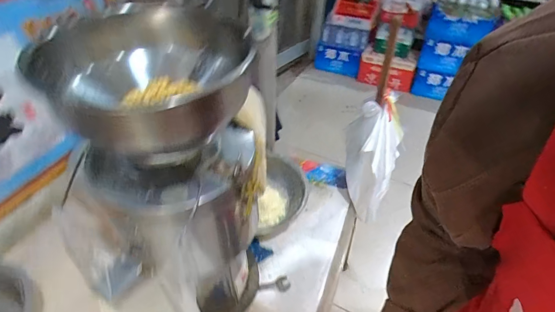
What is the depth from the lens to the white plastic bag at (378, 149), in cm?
93.4
